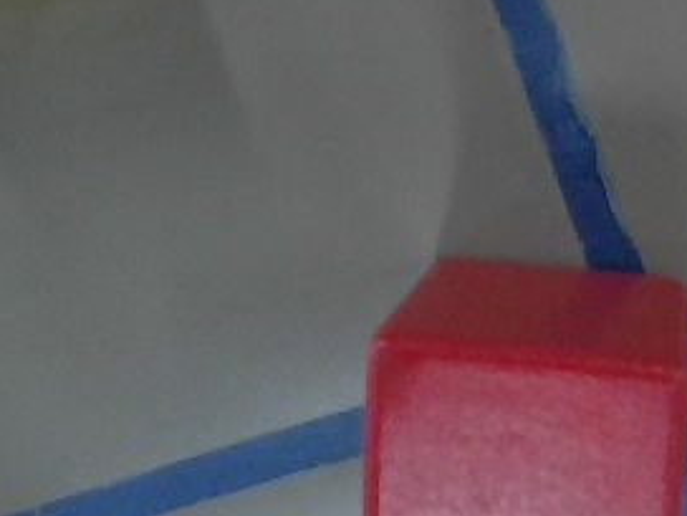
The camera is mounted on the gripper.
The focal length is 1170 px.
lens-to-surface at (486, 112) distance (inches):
8
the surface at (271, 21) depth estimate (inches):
9
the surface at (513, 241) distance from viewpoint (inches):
9
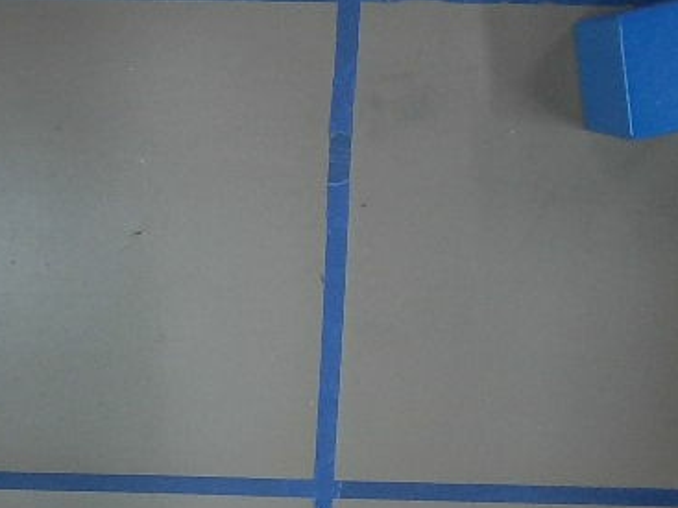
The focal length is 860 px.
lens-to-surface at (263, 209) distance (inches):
16
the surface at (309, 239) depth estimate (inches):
16
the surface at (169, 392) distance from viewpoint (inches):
16
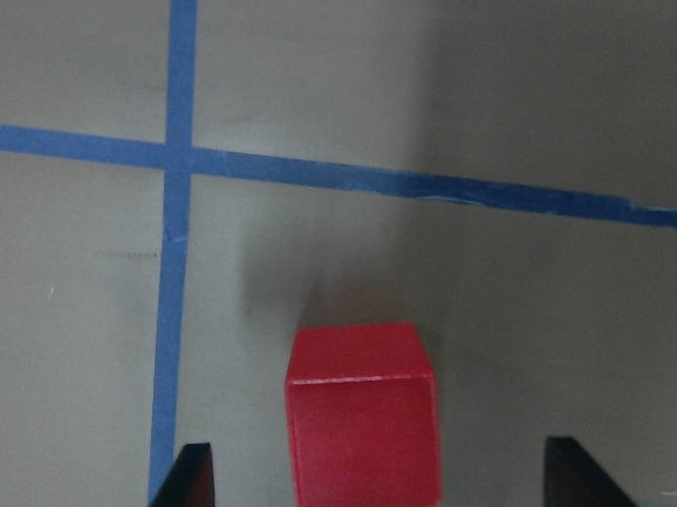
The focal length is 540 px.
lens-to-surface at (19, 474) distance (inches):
9
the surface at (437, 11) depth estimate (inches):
8
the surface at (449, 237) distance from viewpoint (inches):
8
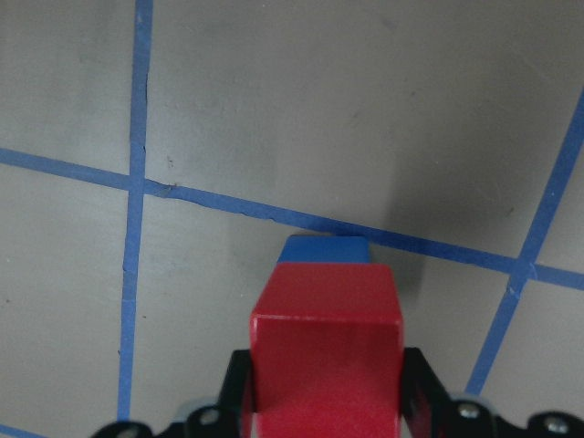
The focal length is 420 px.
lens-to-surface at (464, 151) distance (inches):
9
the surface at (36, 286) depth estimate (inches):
12
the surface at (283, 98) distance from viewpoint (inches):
9
